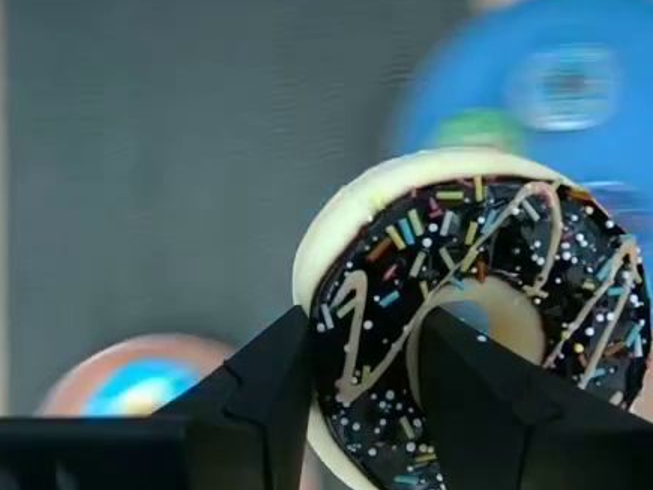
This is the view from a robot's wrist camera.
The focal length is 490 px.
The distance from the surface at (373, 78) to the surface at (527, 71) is 82 millimetres.
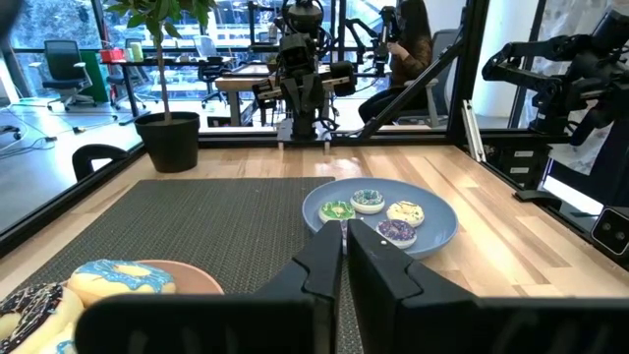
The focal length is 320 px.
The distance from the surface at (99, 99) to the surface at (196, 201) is 4425 millimetres.
